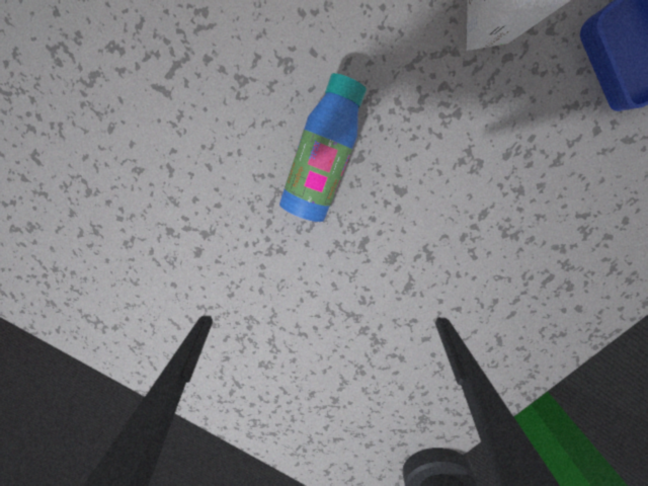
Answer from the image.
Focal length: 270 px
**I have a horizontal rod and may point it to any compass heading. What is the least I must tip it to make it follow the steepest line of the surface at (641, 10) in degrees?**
0

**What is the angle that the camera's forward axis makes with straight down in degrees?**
18

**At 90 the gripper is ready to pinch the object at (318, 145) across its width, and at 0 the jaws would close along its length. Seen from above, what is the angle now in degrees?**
69

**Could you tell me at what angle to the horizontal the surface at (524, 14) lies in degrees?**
90

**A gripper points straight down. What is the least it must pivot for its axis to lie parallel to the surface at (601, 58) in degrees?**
0

